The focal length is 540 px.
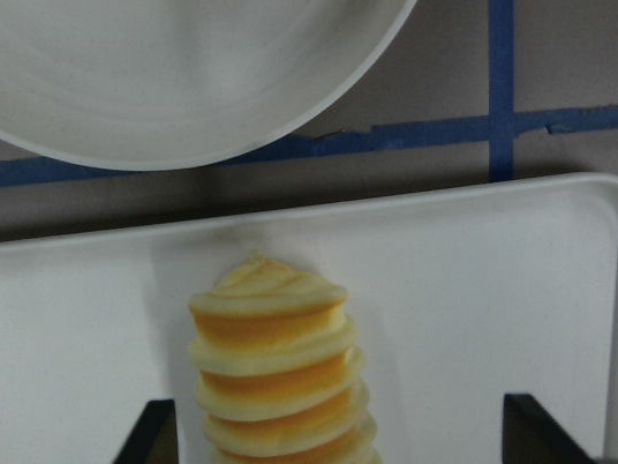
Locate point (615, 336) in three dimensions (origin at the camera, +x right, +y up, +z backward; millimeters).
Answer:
(135, -46, -240)

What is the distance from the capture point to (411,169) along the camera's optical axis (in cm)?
21.1

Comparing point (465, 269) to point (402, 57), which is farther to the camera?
point (465, 269)

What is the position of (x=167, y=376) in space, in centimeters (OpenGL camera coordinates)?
(-6.0, -6.1, -22.7)

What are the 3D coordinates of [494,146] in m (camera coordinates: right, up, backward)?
(0.073, 0.034, -0.211)

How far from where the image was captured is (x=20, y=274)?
0.207m

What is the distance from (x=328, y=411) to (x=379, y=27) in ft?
0.433

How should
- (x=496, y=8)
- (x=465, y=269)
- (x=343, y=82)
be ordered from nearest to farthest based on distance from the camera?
1. (x=343, y=82)
2. (x=496, y=8)
3. (x=465, y=269)

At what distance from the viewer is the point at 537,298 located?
9.12 inches

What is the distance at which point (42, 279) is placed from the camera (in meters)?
0.209

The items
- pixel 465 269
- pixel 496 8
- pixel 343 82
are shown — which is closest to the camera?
pixel 343 82

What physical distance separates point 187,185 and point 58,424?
119 mm

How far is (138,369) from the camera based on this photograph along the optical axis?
22.5cm

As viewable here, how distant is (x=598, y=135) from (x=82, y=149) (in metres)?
0.194

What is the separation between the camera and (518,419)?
137 mm

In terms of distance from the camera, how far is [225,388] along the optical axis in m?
0.188

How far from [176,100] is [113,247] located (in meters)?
0.063

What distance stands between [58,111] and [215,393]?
0.111 metres

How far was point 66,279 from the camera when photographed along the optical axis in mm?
210

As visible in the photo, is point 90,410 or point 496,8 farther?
point 90,410

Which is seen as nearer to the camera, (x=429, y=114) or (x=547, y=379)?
(x=429, y=114)

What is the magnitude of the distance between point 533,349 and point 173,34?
197 millimetres

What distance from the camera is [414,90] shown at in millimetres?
202
